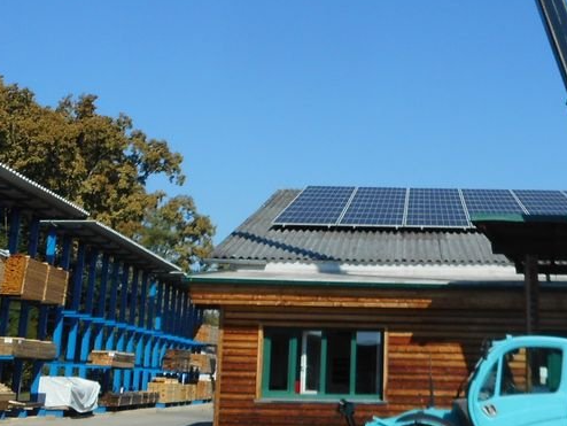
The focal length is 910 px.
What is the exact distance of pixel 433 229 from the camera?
2220cm

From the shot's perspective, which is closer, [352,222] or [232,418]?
[232,418]

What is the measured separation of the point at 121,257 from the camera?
45533 mm

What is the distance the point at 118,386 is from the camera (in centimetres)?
4850

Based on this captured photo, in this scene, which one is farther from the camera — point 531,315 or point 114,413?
point 114,413

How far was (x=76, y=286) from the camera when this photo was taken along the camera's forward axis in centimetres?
4034

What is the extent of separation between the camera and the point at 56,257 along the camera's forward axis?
39717 mm

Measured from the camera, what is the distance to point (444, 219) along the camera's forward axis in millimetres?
22366

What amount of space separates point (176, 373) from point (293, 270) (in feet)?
139

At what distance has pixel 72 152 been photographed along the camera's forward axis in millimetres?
45396

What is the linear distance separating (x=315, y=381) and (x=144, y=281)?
115 feet

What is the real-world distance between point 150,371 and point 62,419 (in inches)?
725

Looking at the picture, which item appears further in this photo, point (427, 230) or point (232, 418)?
point (427, 230)

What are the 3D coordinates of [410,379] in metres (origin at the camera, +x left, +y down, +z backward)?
(-2.24, 2.90, -16.27)

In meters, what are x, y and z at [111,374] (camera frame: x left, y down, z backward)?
(7.82, 7.43, -45.71)

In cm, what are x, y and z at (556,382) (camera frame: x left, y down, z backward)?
(-361, 226, -1204)

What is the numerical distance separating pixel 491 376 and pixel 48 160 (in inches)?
1383

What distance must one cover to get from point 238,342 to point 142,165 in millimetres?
37069

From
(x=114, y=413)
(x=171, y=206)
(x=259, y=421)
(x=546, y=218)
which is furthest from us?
(x=171, y=206)

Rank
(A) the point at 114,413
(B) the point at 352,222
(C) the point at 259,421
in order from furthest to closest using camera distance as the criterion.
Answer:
1. (A) the point at 114,413
2. (B) the point at 352,222
3. (C) the point at 259,421

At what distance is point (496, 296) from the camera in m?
16.0

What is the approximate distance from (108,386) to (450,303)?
108 feet

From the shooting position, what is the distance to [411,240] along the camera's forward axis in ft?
69.7
